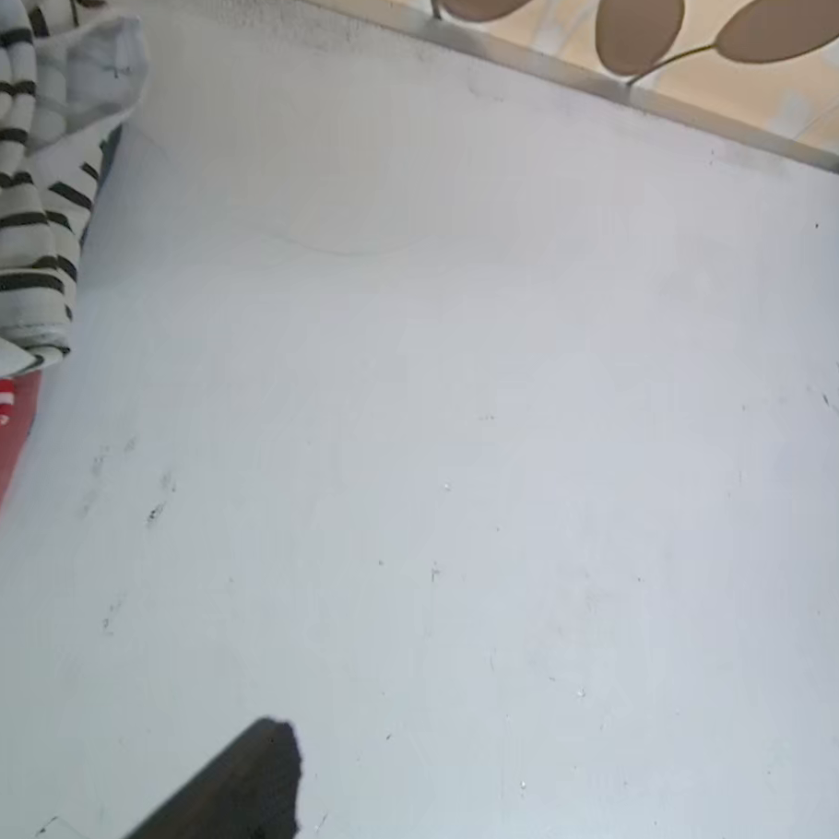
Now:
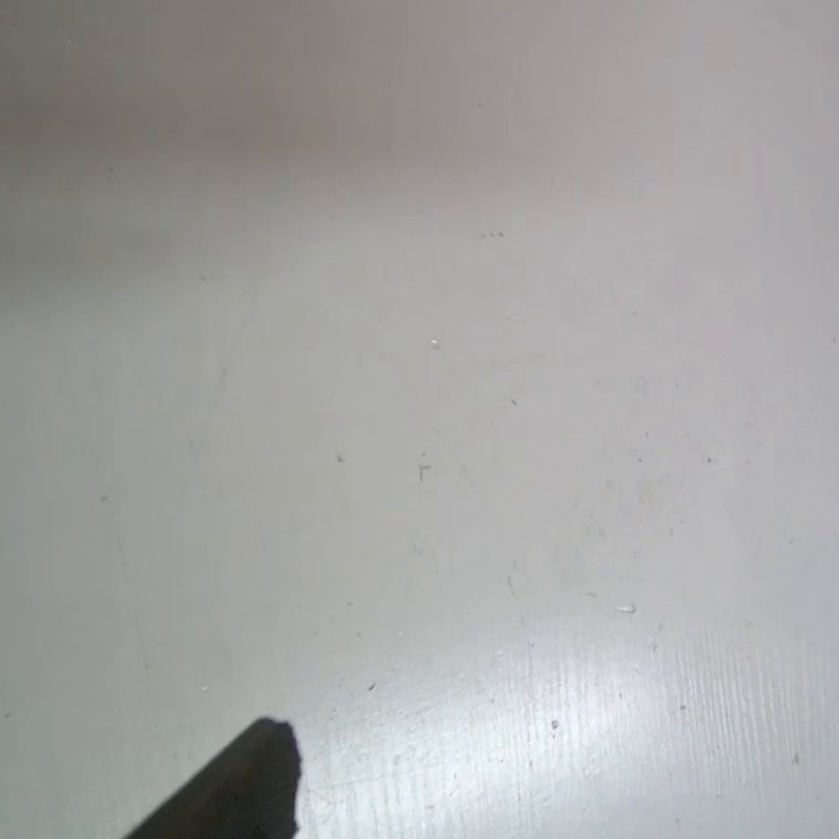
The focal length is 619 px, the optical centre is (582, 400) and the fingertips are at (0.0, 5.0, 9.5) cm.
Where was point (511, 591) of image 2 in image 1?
[491, 670]
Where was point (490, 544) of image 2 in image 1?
[477, 631]
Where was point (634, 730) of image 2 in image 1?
[587, 799]
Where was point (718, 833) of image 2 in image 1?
out of view
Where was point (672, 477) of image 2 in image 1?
[612, 591]
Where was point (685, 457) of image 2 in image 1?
[621, 576]
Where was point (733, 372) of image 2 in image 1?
[654, 517]
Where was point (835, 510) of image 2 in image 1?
[742, 628]
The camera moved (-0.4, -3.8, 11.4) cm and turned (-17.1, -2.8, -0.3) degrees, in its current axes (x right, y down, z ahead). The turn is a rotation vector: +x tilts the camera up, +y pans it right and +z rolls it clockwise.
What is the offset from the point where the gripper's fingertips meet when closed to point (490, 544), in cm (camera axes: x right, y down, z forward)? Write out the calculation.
Match in image 1: (477, 631)
Lens distortion: small, but non-square pixels can throw off triangulation
Estimated depth: about 23.6 cm
Right of the camera: about -3.5 cm
Down from the camera: about 5.1 cm
From the fingertips = (right, down, depth) - fingertips = (-3.5, 5.1, 23.6) - (0.0, 5.0, 9.5) = (-3.5, 0.1, 14.1) cm
Would the fingertips close on that exact spot? no
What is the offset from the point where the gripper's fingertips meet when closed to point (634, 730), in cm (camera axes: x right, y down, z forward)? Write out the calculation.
Match in image 1: (587, 799)
Lens distortion: small
With the camera's turn undone = (587, 799) rotated by (17.1, 2.8, 0.3) degrees = (614, 574)
Parallax in y = 574 - 730 = -156 px
Pixels from centre = 574 - 400 = 174 px
Depth = (focal length * move down - pixels from centre * move ahead) / parallax = (619 * (-3.8) - 174 * 11.4) / (-156) = (-2352.2 - 1983.6) / (-156) = -4335.8 / (-156) = 27.8 cm
Right of the camera: about 2.3 cm
Down from the camera: about 13.9 cm
From the fingertips = (right, down, depth) - fingertips = (2.3, 13.9, 27.8) - (0.0, 5.0, 9.5) = (2.3, 8.9, 18.3) cm
Would the fingertips close on that exact spot? no
